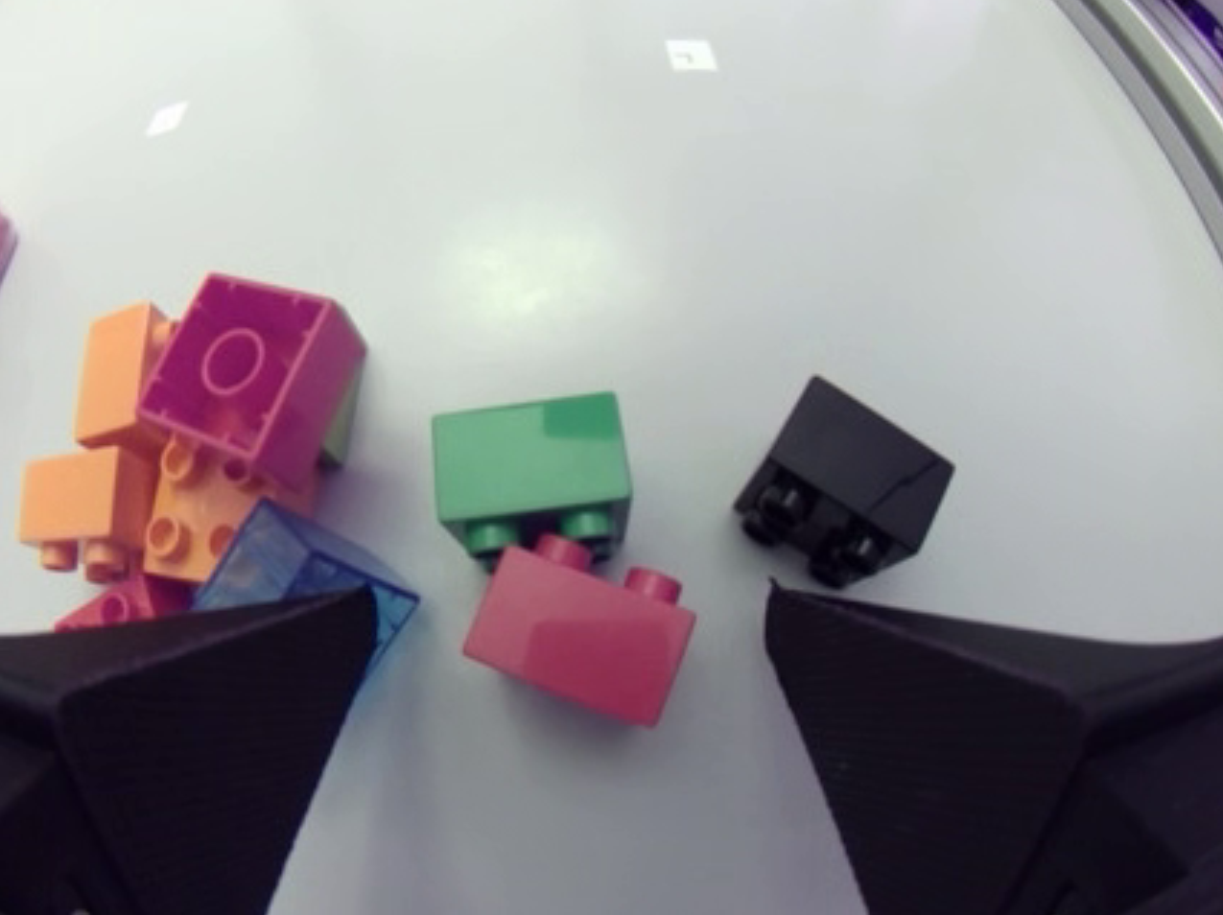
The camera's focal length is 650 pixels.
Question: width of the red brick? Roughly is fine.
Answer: roughly 0.02 meters

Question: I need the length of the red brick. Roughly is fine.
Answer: roughly 0.03 meters

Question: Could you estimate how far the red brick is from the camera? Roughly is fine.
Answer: roughly 0.09 meters

